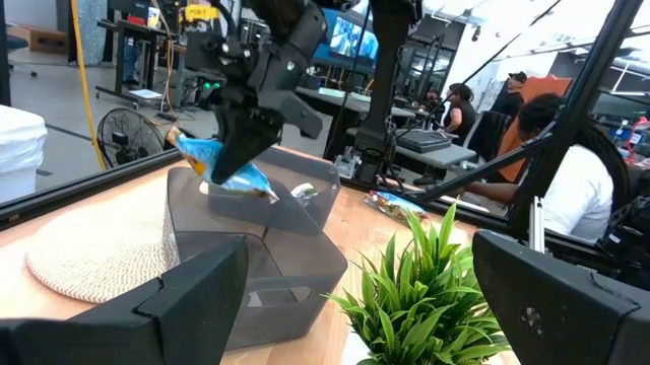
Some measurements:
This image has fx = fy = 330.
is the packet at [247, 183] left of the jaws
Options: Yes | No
Yes

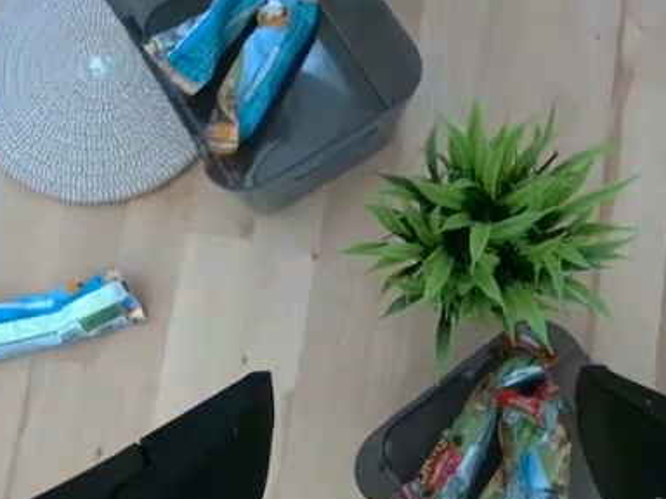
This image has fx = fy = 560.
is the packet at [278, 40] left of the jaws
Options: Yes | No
Yes

